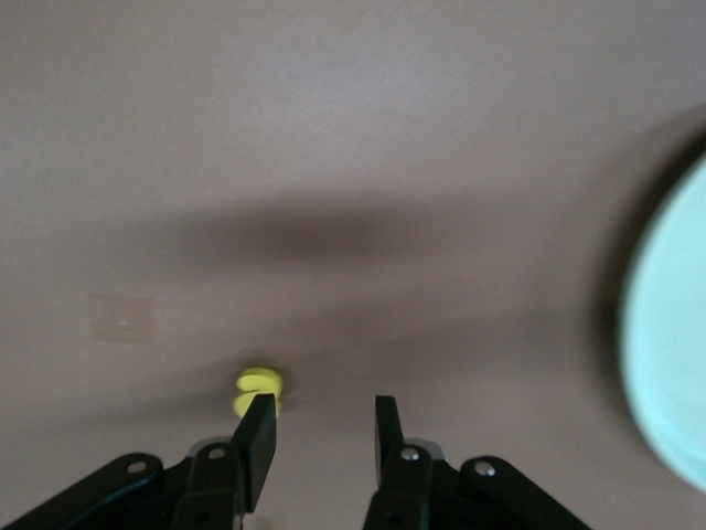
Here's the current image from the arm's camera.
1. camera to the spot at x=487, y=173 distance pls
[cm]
18.6 cm or so.
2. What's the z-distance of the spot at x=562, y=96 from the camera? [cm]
Approximately 17.9 cm.
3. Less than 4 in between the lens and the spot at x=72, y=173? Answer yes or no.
no
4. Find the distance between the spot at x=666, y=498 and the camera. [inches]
It's roughly 8.8 in from the lens.
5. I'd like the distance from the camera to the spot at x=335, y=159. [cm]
Roughly 18.3 cm from the viewpoint.
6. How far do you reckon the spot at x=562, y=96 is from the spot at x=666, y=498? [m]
About 0.214 m.
